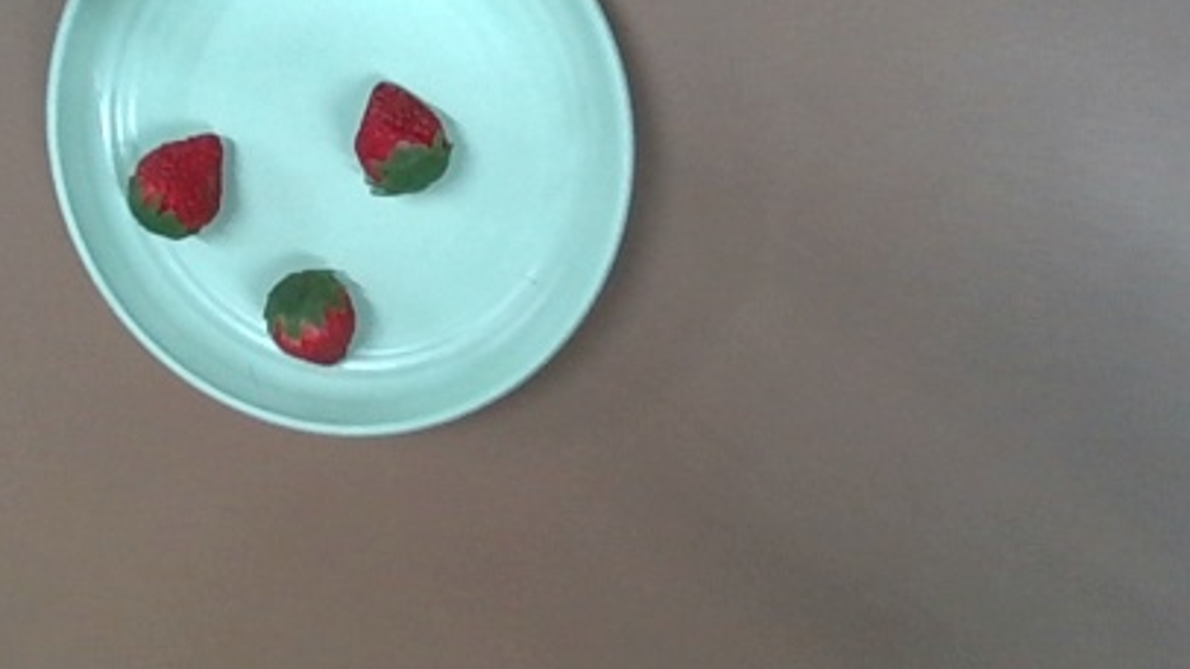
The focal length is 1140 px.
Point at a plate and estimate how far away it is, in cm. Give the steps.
Location: (341, 130)
Opposite edges: (48, 133), (634, 133)
Size in pixels = 634 - 48 = 586 px
Actual size ~ 19.8 cm
Distance = focal length * actual size / size in pixels = 1140 * 19.8 / 586 = 38.5 cm
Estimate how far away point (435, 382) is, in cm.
40.4
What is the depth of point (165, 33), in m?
0.387
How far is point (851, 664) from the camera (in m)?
0.423
